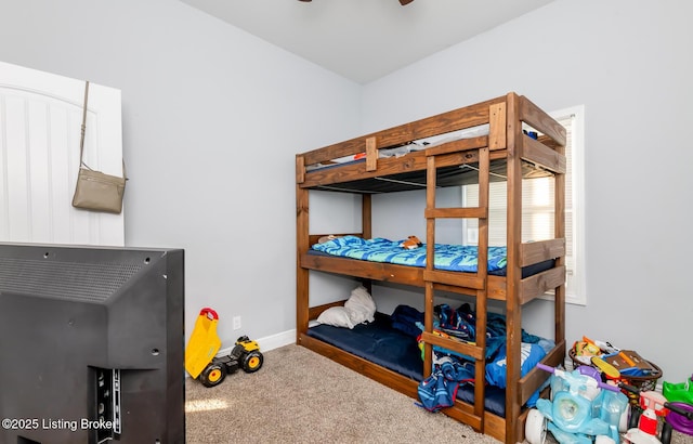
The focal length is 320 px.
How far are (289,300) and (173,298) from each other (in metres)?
2.51

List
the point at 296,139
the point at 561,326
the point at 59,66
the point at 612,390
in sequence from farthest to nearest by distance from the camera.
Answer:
the point at 296,139 → the point at 561,326 → the point at 59,66 → the point at 612,390

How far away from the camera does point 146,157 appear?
2.09 metres

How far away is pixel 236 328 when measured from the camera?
2.50 m

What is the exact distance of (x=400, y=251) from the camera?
233cm

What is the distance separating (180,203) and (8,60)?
1.09 metres

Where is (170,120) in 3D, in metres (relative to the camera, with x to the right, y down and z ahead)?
(-1.22, -0.70, 2.19)

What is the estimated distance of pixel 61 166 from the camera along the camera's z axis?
1.65 meters

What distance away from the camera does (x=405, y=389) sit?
197cm

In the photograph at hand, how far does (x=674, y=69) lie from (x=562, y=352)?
184 centimetres

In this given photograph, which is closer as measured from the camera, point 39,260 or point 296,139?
point 39,260

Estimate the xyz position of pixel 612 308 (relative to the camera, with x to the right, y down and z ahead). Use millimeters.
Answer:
(1710, 554, 2029)

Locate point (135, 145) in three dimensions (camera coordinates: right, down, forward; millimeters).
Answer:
(-1364, -494, 2043)

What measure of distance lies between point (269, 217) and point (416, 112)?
5.62ft

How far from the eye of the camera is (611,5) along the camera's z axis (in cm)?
201

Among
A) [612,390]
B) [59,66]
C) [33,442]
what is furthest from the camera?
[59,66]

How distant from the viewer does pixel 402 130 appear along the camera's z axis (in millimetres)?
2031

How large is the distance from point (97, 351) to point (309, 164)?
2.40m

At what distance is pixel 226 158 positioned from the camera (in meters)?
2.47

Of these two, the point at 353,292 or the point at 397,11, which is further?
the point at 353,292

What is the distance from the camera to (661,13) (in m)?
1.86

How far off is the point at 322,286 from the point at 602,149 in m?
2.45

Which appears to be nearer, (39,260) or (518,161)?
(39,260)
